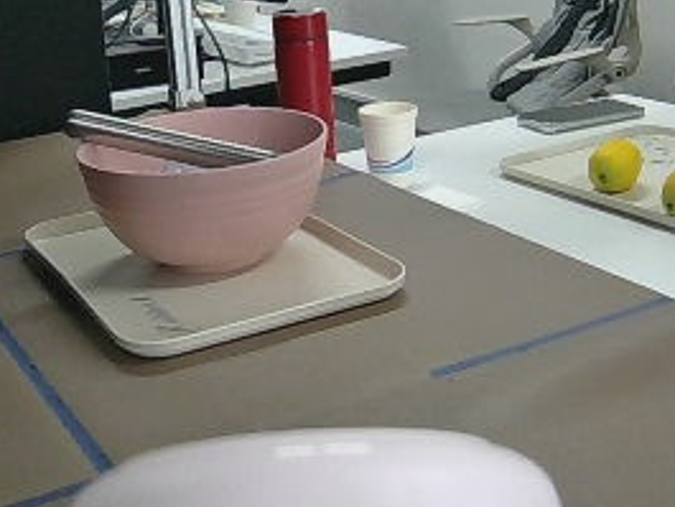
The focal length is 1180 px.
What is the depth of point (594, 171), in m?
1.339
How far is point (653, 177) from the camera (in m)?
1.377
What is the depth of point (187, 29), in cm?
149.2
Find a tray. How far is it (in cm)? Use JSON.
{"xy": [156, 312], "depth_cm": 84.1}
